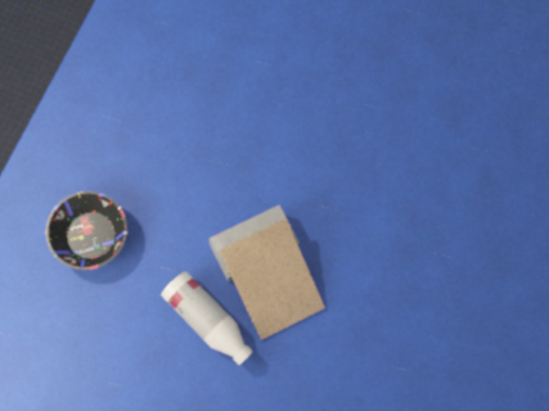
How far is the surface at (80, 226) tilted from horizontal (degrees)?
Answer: 1
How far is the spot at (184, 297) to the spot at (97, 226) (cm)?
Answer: 20
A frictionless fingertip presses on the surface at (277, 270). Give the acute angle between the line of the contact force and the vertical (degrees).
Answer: 23
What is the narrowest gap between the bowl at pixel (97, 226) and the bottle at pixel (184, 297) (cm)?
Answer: 9
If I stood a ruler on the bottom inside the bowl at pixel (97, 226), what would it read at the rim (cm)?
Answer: 4
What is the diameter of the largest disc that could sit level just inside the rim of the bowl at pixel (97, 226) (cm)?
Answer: 12
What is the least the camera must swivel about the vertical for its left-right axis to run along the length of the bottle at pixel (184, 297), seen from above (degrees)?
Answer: 45
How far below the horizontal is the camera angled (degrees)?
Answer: 73
